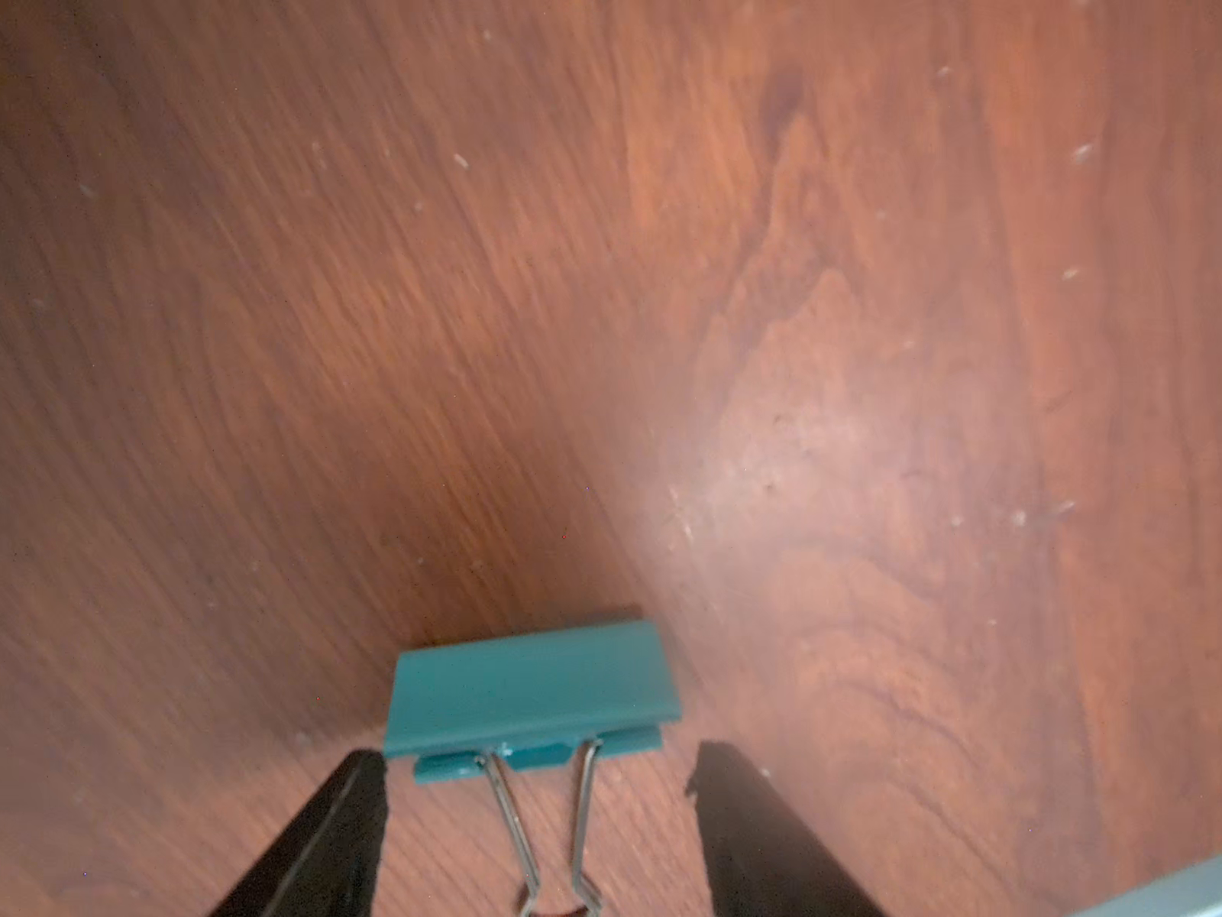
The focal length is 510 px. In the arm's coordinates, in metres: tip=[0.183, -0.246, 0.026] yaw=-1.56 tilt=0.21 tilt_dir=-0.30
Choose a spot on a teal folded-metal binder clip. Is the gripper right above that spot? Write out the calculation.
Teal folded-metal binder clip: pixel (513, 701)
Spot straight below the gripper: (546, 741)
Error right in the picture ≈ -0.006 m
Error up in the picture ≈ 0.011 m
Picture right, in the arm's axes = (cos(yaw), sin(yaw)) = (cos(-1.56), sin(-1.56)) = (0.011, -1.000)
Picture up, in the arm's axes = (-sin(yaw), cos(yaw)) = (1.000, 0.011)
Move = error right × picture right + error up × picture up = -0.006 × (0.011, -1.000) + 0.011 × (1.000, 0.011) = (0.011, 0.006) m
Target = tip + move = (0.183, -0.246) + (0.011, 0.006) = (0.194, -0.240) m
Length of the move = √(0.011² + 0.006²) = 0.013 m
Lined up (within 0.02 m)? 0.013 < 0.02, so yes
